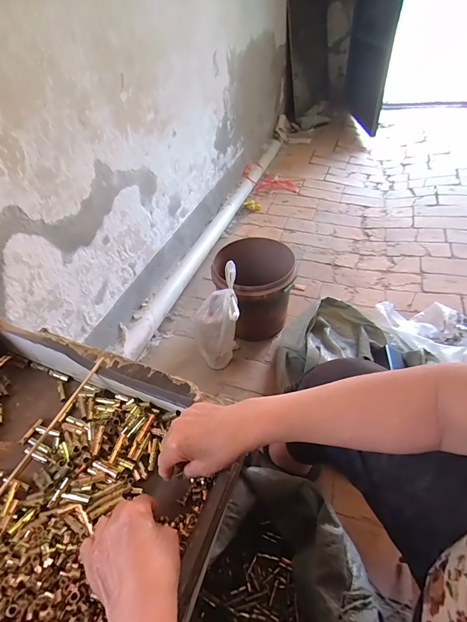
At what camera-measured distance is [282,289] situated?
948 mm

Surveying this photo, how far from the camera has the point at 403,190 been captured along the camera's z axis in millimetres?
1829

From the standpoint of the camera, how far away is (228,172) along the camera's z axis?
1.591 meters

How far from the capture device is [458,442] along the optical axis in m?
0.329

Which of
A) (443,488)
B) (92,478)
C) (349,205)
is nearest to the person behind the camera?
(443,488)

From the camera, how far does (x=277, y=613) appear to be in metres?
0.532

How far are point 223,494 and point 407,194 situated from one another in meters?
1.935

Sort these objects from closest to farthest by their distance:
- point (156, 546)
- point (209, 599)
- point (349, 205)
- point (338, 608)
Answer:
point (156, 546) < point (338, 608) < point (209, 599) < point (349, 205)

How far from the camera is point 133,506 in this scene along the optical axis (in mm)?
315

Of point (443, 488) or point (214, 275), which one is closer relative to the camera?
point (443, 488)

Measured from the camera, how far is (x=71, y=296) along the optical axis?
0.834 metres

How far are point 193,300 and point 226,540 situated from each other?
87.6 centimetres

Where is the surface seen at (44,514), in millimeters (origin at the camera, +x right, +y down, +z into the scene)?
(-226, 244, 389)

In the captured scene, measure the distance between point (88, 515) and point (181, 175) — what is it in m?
1.115

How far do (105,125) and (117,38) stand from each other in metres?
0.200

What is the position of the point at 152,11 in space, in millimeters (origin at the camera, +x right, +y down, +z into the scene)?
(-203, -754, 818)

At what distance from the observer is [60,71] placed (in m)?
0.652

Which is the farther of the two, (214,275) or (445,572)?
(214,275)

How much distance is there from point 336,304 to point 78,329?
0.698m

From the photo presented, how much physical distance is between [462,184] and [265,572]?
79.24 inches

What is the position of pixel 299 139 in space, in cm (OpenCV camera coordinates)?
(44.1, -115.7, 219.0)

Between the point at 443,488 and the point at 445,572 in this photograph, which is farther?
the point at 443,488

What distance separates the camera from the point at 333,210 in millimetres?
1705
